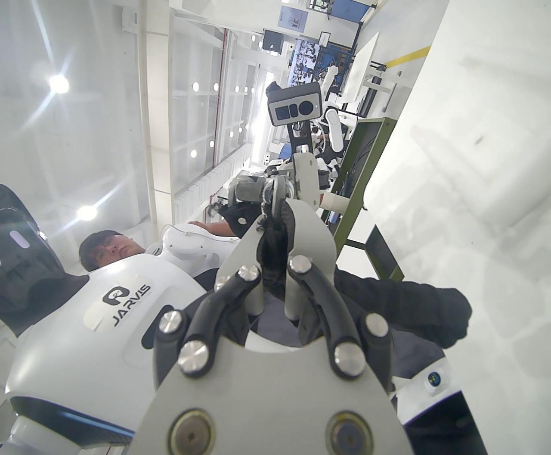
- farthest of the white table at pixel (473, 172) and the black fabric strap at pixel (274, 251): The white table.
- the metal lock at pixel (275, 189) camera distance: 123 millimetres.
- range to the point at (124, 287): 319 millimetres.
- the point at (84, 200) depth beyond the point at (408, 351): 2646 millimetres.
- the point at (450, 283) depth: 282 millimetres.
